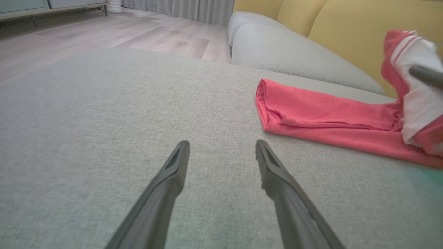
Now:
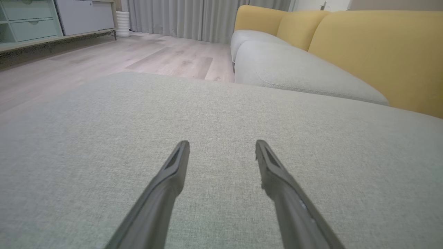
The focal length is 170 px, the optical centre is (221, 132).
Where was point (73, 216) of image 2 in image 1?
[54, 194]
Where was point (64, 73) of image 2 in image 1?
[51, 49]
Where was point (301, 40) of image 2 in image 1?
[301, 25]
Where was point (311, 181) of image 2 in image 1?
[310, 164]
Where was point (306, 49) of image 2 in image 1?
[306, 35]
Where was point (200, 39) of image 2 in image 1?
[197, 20]
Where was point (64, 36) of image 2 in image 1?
[50, 9]
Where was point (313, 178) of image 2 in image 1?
[311, 161]
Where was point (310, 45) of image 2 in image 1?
[311, 31]
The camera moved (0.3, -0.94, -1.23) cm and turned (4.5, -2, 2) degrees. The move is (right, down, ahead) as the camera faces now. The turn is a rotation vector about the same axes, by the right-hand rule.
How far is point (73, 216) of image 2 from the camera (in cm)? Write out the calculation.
Same point in image 1: (54, 194)
Lens distortion: too large to triangulate
Depth by eye ≈ 13.5 cm
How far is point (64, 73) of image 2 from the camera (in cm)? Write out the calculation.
Same point in image 1: (51, 49)
Lens distortion: too large to triangulate
Depth by eye ≈ 124.8 cm
